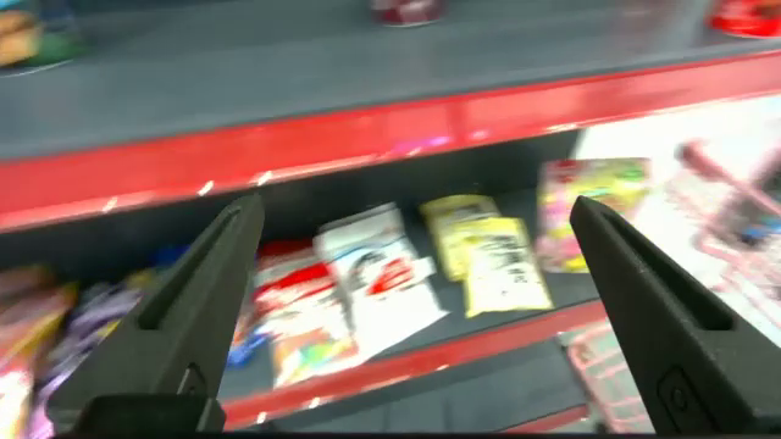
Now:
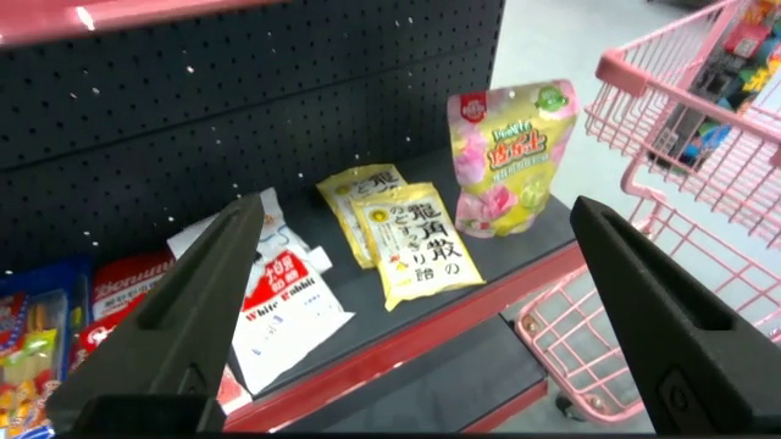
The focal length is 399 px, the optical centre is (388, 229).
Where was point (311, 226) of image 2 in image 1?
[420, 239]
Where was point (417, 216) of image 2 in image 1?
[503, 246]
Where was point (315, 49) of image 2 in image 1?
hidden
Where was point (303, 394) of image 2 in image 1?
[400, 364]
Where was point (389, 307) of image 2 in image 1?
[470, 315]
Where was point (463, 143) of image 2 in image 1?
[549, 197]
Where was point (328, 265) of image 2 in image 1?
[434, 271]
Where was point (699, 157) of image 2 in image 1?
[759, 240]
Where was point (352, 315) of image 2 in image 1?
[447, 313]
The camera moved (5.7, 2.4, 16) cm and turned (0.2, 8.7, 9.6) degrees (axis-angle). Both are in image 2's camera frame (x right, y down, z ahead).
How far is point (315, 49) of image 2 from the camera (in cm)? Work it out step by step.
Same point in image 1: hidden, so can't triangulate
Depth by eye ≈ 51.2 cm
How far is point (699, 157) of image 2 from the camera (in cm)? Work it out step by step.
Same point in image 1: (759, 240)
Lens distortion: small
With the camera's turn undone = (759, 240) rotated by (-0.2, -8.7, -9.6) degrees = (657, 190)
Shift in x = 657 - 699 = -42 px
Pixels from centre = 657 - 388 = 269 px
Depth = (focal length · move right - pixels from centre · move ahead) / shift = (399 · 5.7 - 269 · 16) / (-42) = (2274.3 - 4304) / (-42) = -2029.7 / (-42) = 48.3 cm
